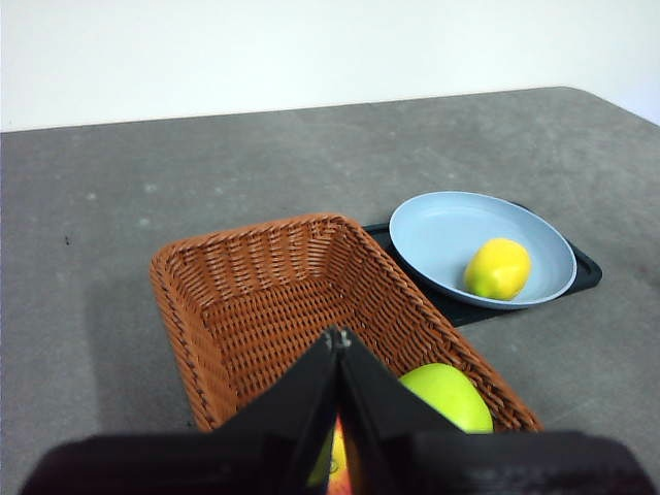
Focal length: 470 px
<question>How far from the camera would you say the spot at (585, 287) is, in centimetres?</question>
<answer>The camera is 51.4 centimetres from the spot at (585, 287).</answer>
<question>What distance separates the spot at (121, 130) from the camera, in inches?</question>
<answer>Close to 26.9 inches.</answer>
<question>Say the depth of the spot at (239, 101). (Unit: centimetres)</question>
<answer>About 76.8 centimetres from the camera.</answer>
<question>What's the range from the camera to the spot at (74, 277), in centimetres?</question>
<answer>44.6 centimetres or so.</answer>
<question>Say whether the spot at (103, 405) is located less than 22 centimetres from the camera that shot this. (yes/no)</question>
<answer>No</answer>
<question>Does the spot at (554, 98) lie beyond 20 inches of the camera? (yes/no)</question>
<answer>Yes</answer>
